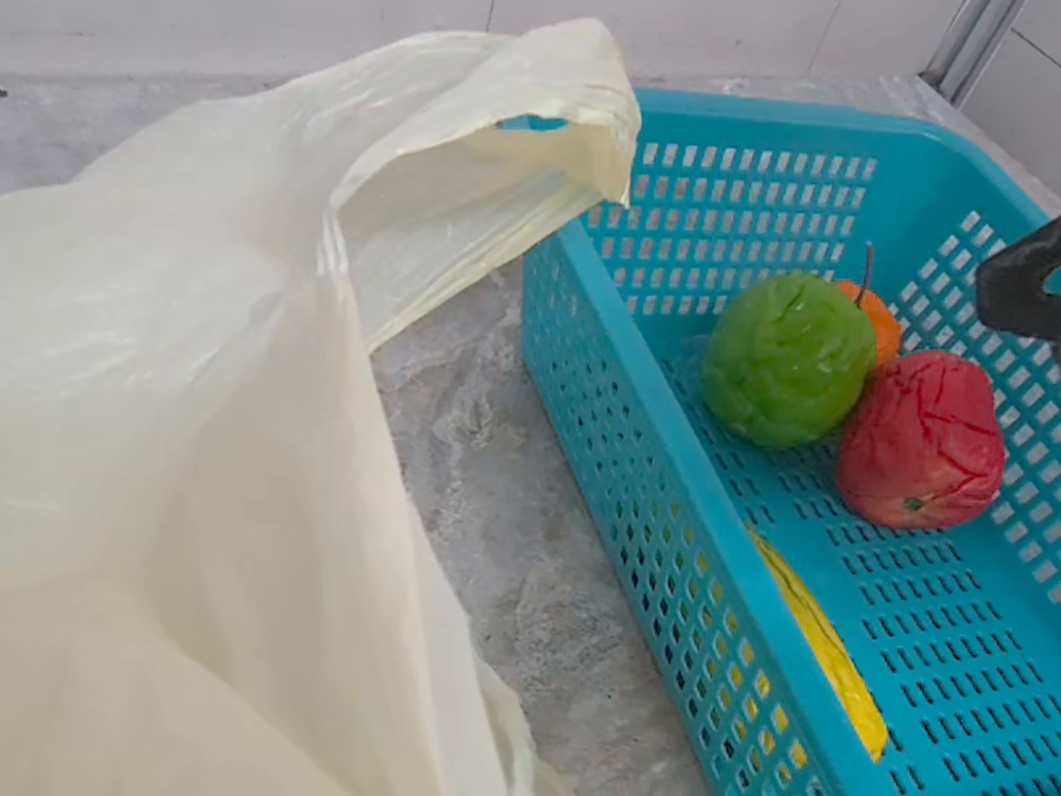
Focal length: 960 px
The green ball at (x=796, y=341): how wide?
Approximately 7.8 cm.
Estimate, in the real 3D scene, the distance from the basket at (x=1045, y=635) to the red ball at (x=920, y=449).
Approximately 11.0 cm.
